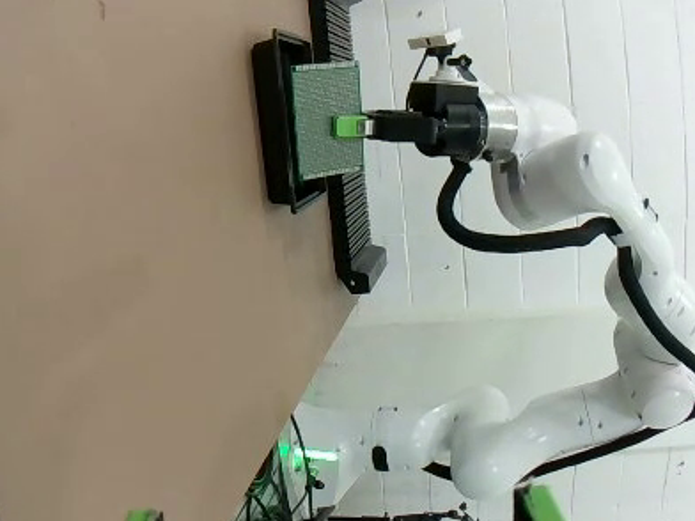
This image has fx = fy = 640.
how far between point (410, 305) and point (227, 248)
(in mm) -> ~1674mm.
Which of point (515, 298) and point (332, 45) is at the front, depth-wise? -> Point (332, 45).
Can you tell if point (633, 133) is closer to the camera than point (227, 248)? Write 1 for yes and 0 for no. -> 0
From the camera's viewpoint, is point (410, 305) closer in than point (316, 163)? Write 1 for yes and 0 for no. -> 0
